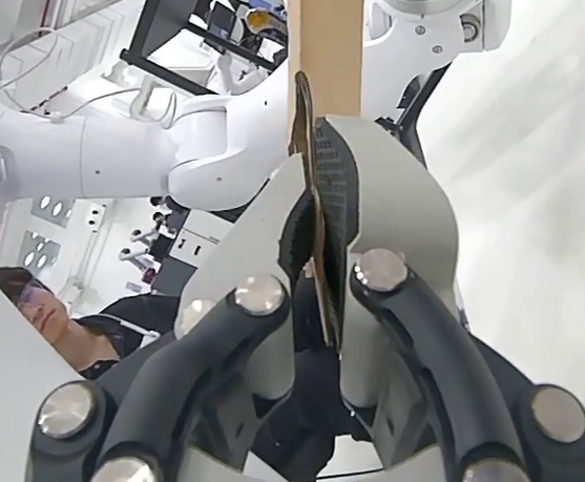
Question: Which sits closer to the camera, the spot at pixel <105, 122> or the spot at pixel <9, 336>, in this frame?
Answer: spot at pixel <9, 336>

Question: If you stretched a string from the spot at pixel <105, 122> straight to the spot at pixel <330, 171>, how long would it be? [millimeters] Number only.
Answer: 470

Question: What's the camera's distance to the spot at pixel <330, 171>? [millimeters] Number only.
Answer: 109

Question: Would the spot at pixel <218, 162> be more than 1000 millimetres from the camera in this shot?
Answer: no

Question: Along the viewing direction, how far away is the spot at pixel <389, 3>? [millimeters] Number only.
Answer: 323

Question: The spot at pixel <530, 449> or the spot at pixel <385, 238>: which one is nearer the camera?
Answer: spot at pixel <530, 449>

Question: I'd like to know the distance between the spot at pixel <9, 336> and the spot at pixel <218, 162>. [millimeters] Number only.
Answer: 217

